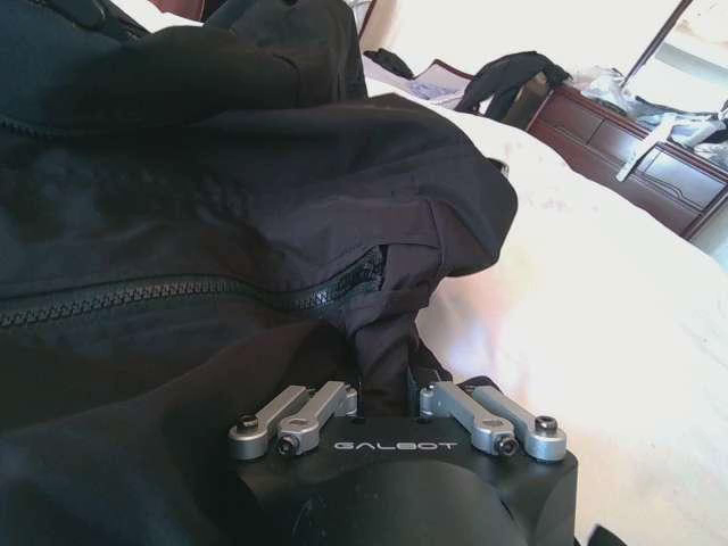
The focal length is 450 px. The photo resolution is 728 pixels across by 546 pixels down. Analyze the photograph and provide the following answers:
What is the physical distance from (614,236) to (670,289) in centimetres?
18.6

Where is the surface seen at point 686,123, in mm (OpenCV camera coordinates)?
(1760, -821, 2375)

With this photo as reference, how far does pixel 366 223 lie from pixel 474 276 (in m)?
0.178

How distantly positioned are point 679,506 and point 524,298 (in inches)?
6.96

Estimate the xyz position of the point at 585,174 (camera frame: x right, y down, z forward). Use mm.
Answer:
(1371, -615, 2688)

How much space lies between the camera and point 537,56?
2.583 meters

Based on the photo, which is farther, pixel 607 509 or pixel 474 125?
pixel 474 125

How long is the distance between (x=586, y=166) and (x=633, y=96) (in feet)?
1.507

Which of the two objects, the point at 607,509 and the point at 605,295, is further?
the point at 605,295

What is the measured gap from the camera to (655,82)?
9.093 feet

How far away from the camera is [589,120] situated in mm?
2653

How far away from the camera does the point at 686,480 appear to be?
251mm

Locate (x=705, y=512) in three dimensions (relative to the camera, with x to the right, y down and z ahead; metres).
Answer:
(0.183, 0.125, 0.234)

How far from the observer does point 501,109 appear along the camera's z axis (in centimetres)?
265.8

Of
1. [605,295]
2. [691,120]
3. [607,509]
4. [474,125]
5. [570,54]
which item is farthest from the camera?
[570,54]

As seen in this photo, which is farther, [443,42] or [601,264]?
[443,42]

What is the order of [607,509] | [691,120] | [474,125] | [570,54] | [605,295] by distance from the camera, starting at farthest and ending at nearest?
[570,54]
[691,120]
[474,125]
[605,295]
[607,509]

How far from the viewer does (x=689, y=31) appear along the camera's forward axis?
264.5 cm

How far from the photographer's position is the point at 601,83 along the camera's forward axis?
2.627 metres

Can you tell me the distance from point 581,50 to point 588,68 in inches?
18.05

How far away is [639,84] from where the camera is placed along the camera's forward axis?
282.4 cm

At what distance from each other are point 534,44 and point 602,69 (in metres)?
0.769

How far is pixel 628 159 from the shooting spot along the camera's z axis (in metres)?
2.532
